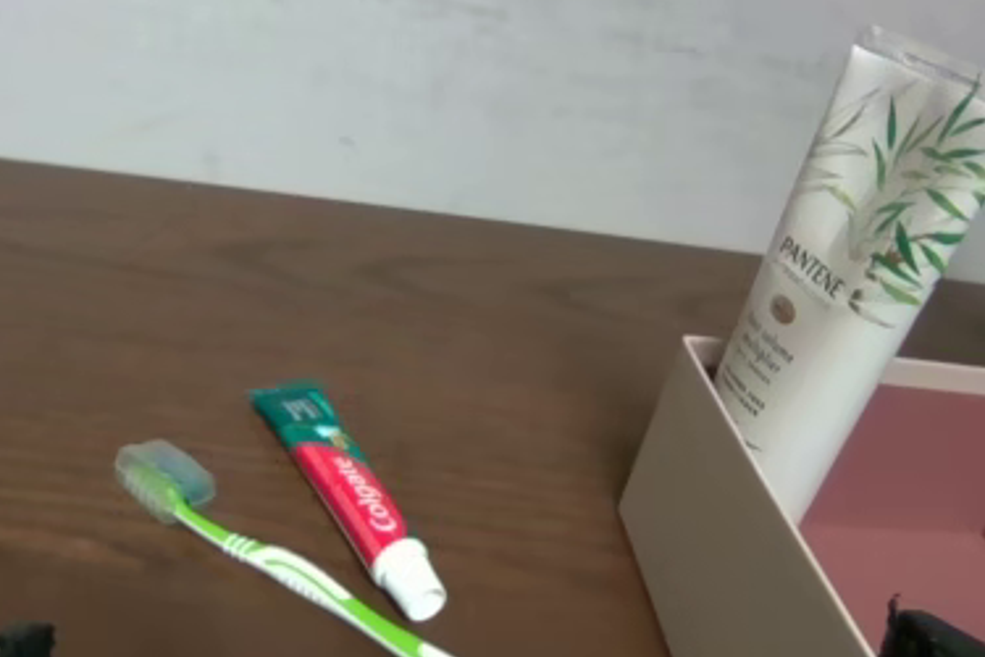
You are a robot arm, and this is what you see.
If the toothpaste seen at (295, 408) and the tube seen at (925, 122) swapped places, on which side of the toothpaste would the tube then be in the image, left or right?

left

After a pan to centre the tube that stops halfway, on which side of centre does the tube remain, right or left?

right

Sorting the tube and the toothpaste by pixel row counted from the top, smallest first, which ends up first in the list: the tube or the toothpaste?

the tube

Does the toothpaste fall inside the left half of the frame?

yes

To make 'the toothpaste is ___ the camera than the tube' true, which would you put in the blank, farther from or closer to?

farther from

